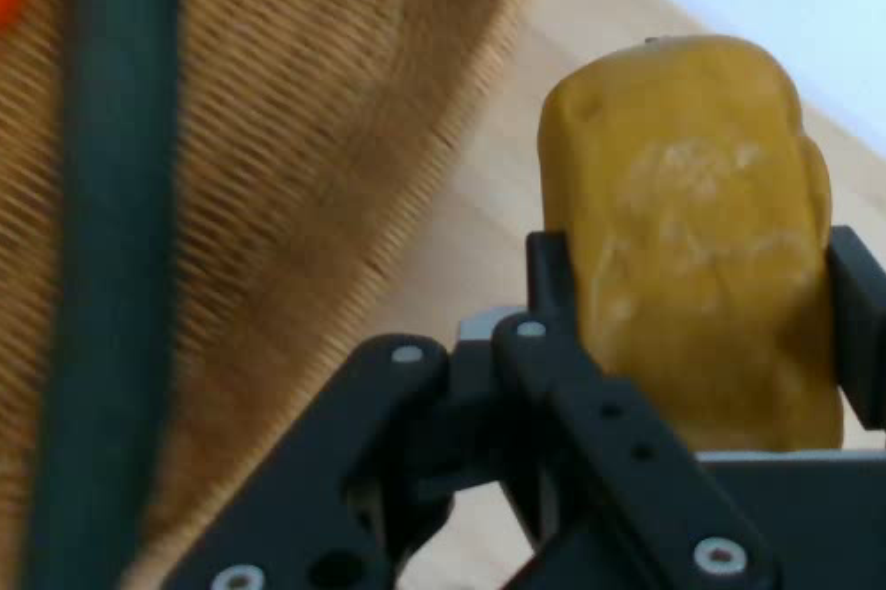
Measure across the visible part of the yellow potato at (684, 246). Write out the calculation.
Real size ≈ 4.3 cm
Endpoints: (570, 254), (829, 237)
Apparent size = sqrt((829 - 570)^2 + (254 - 237)^2) = 260 px
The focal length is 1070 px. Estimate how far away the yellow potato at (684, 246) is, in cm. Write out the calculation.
Distance from the camera = focal length * real size / apparent size = 1070 * 4.3 / 260 = 17.7 cm
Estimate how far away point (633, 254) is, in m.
0.174
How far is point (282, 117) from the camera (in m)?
0.395
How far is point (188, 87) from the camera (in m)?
0.393
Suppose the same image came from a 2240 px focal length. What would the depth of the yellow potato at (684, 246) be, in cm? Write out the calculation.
Distance from the camera = focal length * real size / apparent size = 2240 * 4.3 / 260 = 37.0 cm
